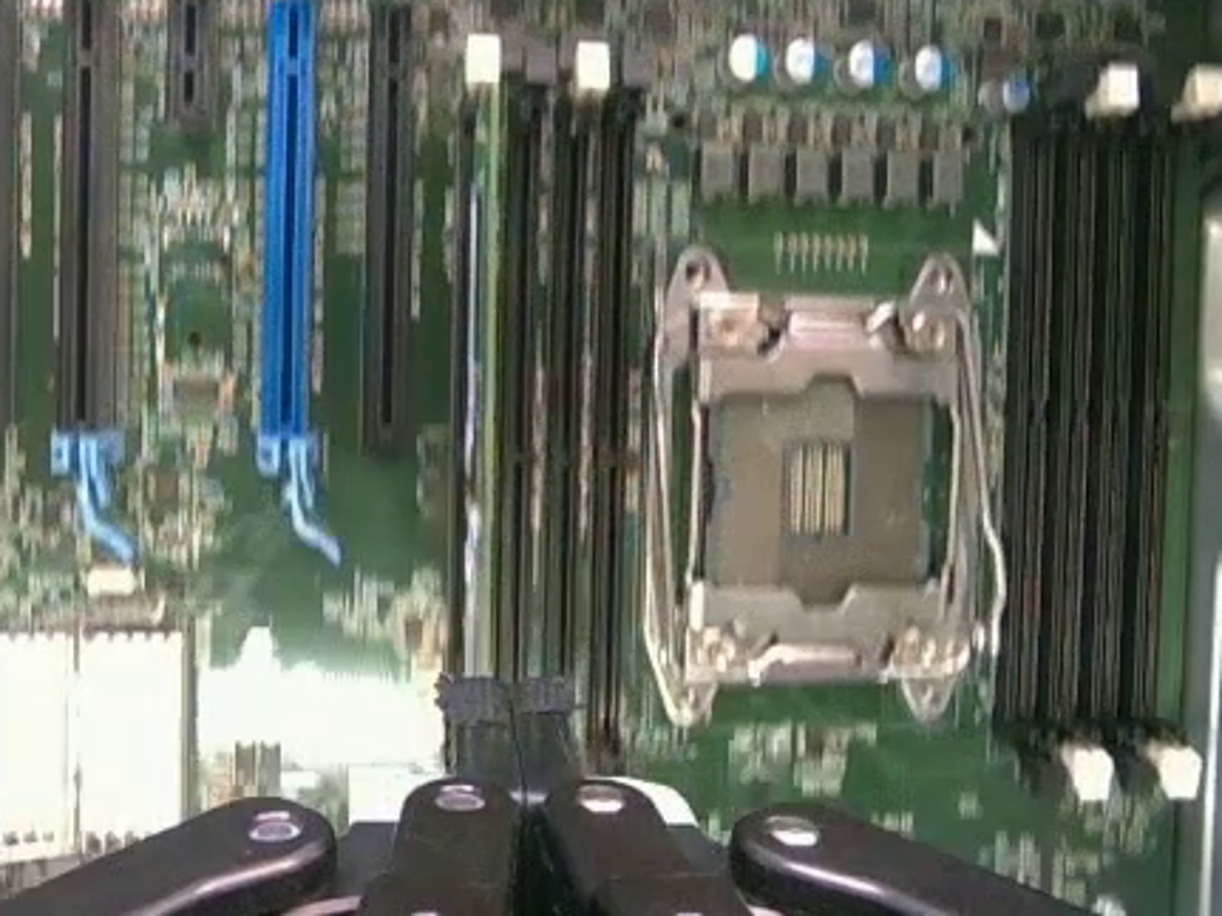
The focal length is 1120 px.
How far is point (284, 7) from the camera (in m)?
0.224
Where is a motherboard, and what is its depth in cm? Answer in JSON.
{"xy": [591, 228], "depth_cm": 23.9}
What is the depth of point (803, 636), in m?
0.242
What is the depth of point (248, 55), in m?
0.234
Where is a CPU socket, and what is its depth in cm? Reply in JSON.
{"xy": [817, 438], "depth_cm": 24.4}
